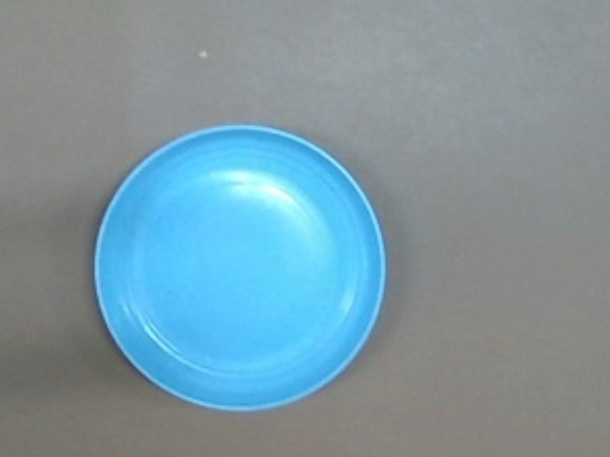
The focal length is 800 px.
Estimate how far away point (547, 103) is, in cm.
56.3
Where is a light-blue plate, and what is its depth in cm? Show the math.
Location: (240, 248)
Edges: (95, 268), (384, 268)
Size in the image = 384 - 95 = 289 px
True size ≈ 20.0 cm
Depth = focal length × true size / size in the image = 800 × 20.0 / 289 = 55.4 cm
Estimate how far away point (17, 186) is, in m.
0.557
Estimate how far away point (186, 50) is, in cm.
54.7
